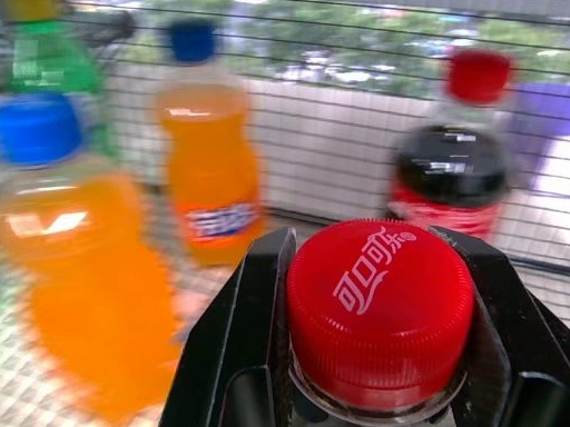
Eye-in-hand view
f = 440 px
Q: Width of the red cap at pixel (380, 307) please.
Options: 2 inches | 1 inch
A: 1 inch
